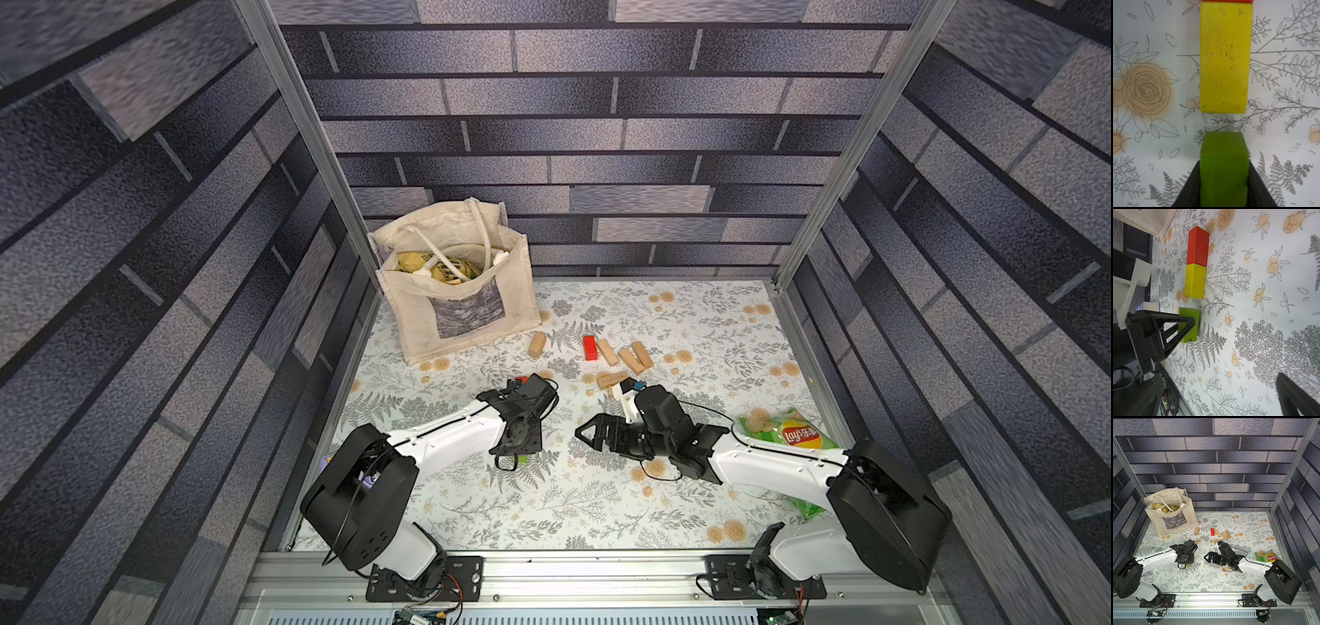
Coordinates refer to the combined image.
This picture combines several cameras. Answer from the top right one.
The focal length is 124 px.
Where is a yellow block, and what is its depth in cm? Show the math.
Position in the image: (1224, 56)
Opposite edges: (1200, 56), (1249, 58)
Span in pixels = sqrt((1249 - 1200)^2 + (58 - 56)^2) = 49 px
True span ≈ 2.9 cm
Distance from the camera = focal length * true span / span in pixels = 124 * 2.9 / 49 = 7.3 cm
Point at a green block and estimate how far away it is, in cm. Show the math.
Position in the image: (1224, 154)
Opposite edges: (1200, 169), (1248, 169)
Span in pixels = 1248 - 1200 = 48 px
True span ≈ 2.9 cm
Distance from the camera = focal length * true span / span in pixels = 124 * 2.9 / 48 = 7.5 cm
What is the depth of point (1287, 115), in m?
0.11
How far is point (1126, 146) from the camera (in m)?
0.11
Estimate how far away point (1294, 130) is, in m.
0.11
